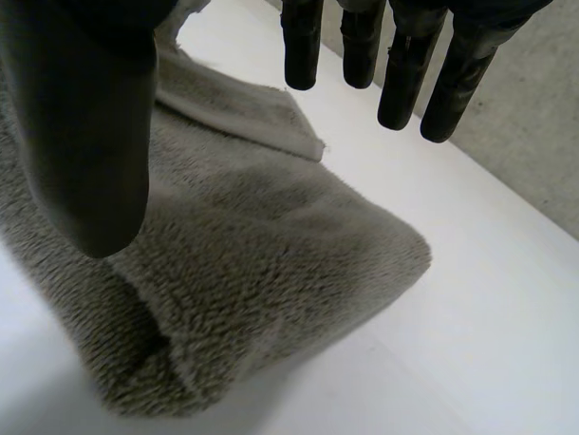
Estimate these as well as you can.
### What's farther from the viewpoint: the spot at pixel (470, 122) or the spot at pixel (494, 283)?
spot at pixel (470, 122)

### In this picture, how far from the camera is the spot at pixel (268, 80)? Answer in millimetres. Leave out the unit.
530

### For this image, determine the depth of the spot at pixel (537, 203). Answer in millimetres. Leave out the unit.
623

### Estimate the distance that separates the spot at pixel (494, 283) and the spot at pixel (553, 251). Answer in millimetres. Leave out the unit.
187

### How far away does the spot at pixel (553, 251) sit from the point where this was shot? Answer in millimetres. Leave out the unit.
549

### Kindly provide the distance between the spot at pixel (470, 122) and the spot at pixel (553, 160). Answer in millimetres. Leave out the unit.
141

